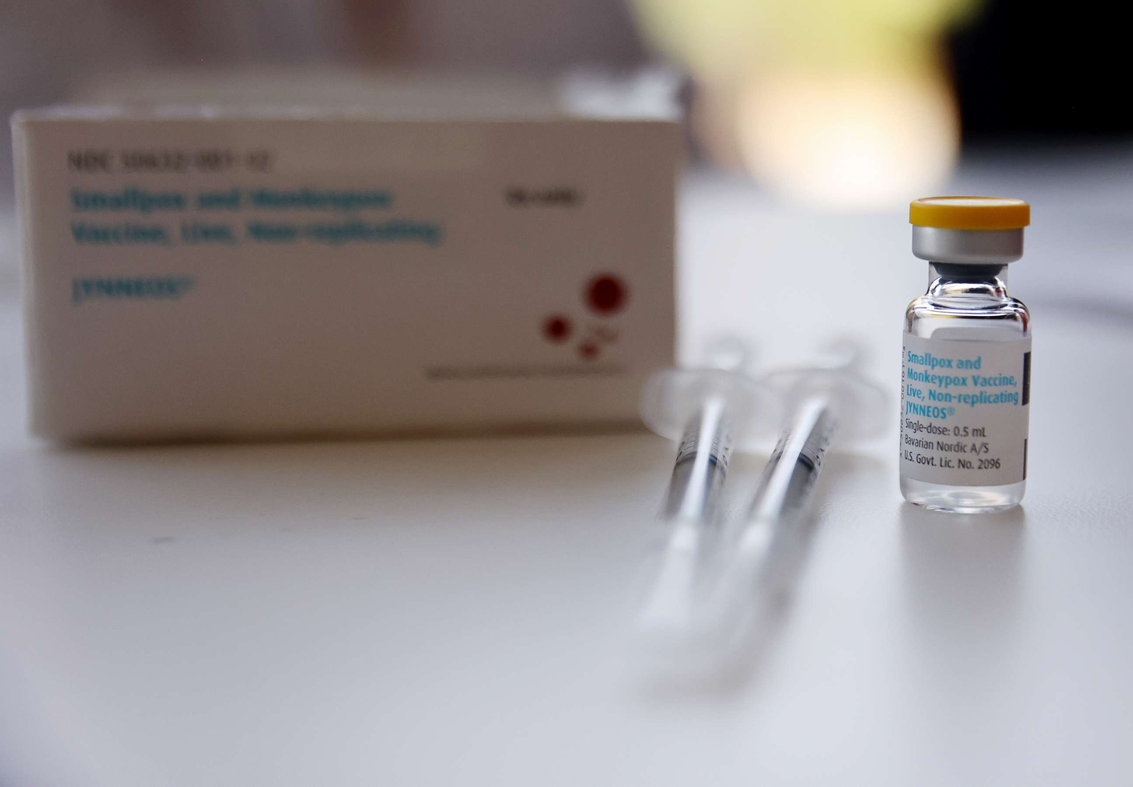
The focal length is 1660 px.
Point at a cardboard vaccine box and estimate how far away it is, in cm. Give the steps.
Position in the image: (339, 270)
Endpoints: (26, 275), (670, 266)
Apparent size = √((670 - 26)² + (275 - 266)²) = 644 px
Actual size ≈ 9.4 cm
Distance from the camera = focal length × actual size / apparent size = 1660 × 9.4 / 644 = 24.2 cm
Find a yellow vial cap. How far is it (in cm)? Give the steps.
Position in the image: (970, 213)
Endpoints: (909, 212), (1030, 214)
Apparent size = √((1030 - 909)² + (214 - 212)²) = 121 px
Actual size ≈ 1.4 cm
Distance from the camera = focal length × actual size / apparent size = 1660 × 1.4 / 121 = 19.2 cm
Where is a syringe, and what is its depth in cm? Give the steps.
Position in the image: (791, 490)
Endpoints: (725, 638), (852, 352)
Apparent size = √((852 - 725)² + (638 - 352)²) = 313 px
Actual size ≈ 3.7 cm
Distance from the camera = focal length × actual size / apparent size = 1660 × 3.7 / 313 = 19.6 cm
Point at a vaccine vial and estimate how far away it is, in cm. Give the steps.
Position in the image: (965, 358)
Endpoints: (963, 512), (970, 197)
Apparent size = √((970 - 963)² + (512 - 197)²) = 315 px
Actual size ≈ 3.8 cm
Distance from the camera = focal length × actual size / apparent size = 1660 × 3.8 / 315 = 20.0 cm
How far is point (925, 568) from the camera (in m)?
0.192
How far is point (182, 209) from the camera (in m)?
0.239
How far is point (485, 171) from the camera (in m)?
0.242
